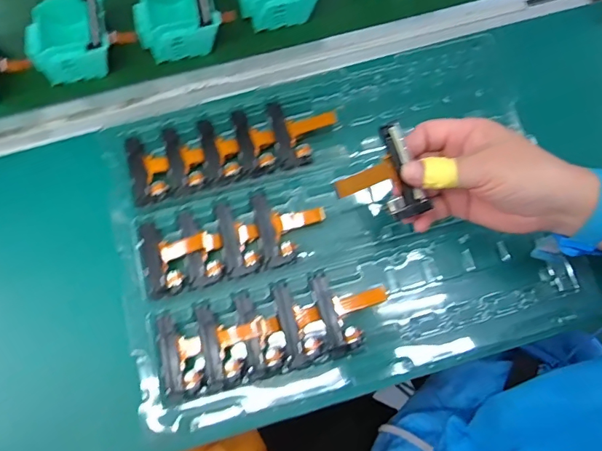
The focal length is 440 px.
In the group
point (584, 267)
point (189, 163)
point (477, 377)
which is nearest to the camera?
point (584, 267)

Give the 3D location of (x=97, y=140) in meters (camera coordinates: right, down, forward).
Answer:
(-0.186, -0.078, 0.418)

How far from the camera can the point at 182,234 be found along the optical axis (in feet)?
1.291

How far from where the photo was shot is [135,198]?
1.327ft

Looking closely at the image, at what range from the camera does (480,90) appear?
430mm

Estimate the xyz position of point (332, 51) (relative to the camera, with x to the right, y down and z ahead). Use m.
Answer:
(0.033, -0.182, 0.455)

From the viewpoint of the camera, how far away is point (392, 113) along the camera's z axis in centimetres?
43.4

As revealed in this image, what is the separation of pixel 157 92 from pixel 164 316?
219 mm

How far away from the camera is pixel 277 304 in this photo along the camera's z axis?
1.225 ft

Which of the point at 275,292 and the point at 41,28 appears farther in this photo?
the point at 41,28

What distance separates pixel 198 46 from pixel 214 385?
32.4 centimetres

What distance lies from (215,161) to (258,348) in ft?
0.559

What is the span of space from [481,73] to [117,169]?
36.1 cm

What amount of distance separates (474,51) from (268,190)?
0.803 ft

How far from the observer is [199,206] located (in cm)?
39.7

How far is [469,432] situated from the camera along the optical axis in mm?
312

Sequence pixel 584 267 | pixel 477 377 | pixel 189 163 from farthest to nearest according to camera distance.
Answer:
pixel 477 377 → pixel 189 163 → pixel 584 267

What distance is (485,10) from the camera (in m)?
0.458

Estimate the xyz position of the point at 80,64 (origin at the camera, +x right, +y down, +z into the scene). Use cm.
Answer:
(-21.5, -15.8, 44.4)

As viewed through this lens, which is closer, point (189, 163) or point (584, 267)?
point (584, 267)

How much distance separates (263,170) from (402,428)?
0.303m

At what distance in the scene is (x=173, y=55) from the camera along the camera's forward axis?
45.8 cm

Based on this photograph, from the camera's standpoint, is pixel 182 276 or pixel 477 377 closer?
pixel 182 276
